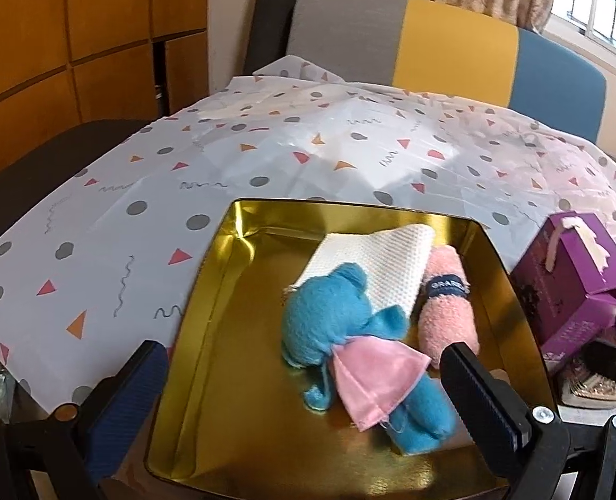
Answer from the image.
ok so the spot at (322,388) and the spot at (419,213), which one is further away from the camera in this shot The spot at (419,213).
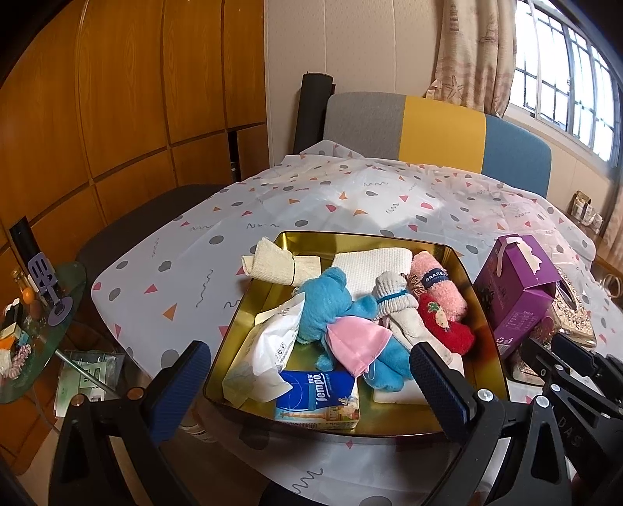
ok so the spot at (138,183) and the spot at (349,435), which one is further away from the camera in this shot The spot at (138,183).
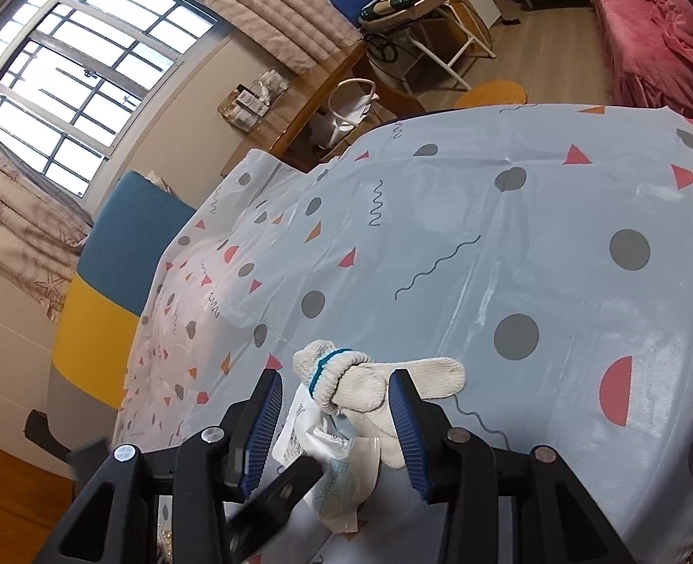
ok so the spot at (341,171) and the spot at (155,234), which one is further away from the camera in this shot The spot at (155,234).
